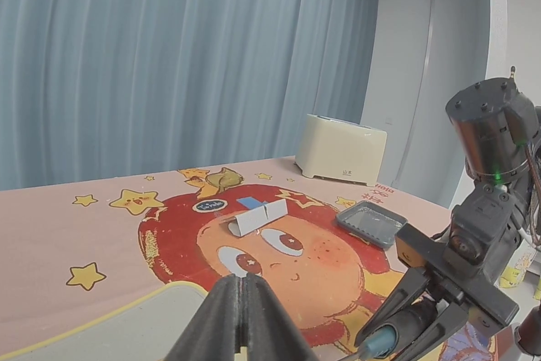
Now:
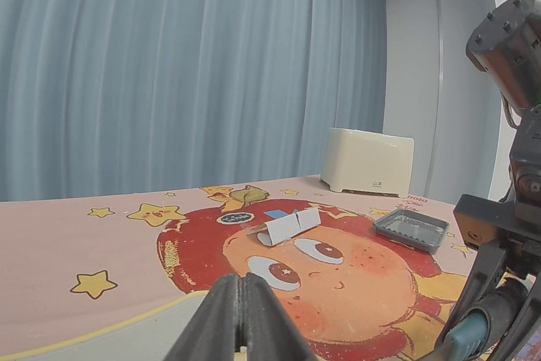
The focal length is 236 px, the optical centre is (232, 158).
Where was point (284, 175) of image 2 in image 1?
[261, 154]
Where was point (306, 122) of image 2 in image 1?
[287, 99]
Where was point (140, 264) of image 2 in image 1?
[124, 255]
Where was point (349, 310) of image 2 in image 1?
[300, 300]
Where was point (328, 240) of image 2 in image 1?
[292, 231]
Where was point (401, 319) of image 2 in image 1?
[344, 312]
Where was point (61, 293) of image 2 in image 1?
[58, 287]
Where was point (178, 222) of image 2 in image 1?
[156, 210]
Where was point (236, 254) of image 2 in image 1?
[208, 244]
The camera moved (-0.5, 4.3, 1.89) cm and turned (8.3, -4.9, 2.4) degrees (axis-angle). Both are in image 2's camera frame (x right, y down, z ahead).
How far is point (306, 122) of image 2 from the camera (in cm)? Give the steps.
Same point in image 1: (287, 99)
Lens distortion: small
Without the rotation = (287, 99) rotated by (-8.3, 4.9, -2.4) degrees = (305, 131)
Shift in y = 131 - 122 = 9 px, too small to triangulate
Depth by eye ≈ 148.7 cm
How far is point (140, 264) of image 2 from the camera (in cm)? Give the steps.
Same point in image 1: (124, 255)
Lens distortion: too large to triangulate
Depth by eye ≈ 20.9 cm
